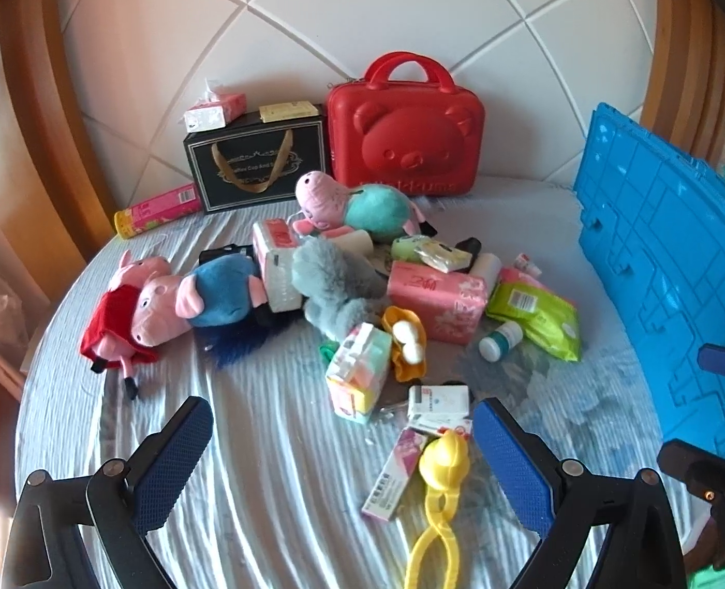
1. Estimate how far from the lens point (465, 64) is. In mm, please. A rough figure will do.
Approx. 556 mm.
2. Now find how far point (254, 146) is from point (423, 494). In mm, please. A rough figure will do.
Approx. 618 mm.
3. how much further back is point (437, 195) compared to point (359, 573)
In mm, please. A rough figure will do.
Approx. 441 mm.
4. Who's farther from the camera here, point (254, 146) or point (514, 287)?
Point (254, 146).
5. Work out how far point (423, 494) is from the camera's viewpoint. In mm, please. A rough figure will do.
Approx. 286 mm.
6. In this picture, how far from the camera is point (88, 306)? In mm, please. A rough figure will do.
Approx. 452 mm.
